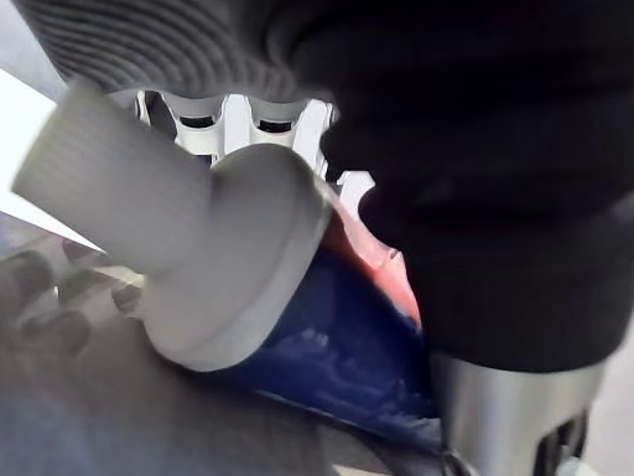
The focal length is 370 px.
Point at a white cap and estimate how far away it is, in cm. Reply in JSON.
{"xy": [224, 239], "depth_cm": 6.0}
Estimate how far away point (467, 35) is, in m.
0.039
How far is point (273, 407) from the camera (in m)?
0.077
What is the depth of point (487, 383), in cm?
6.4
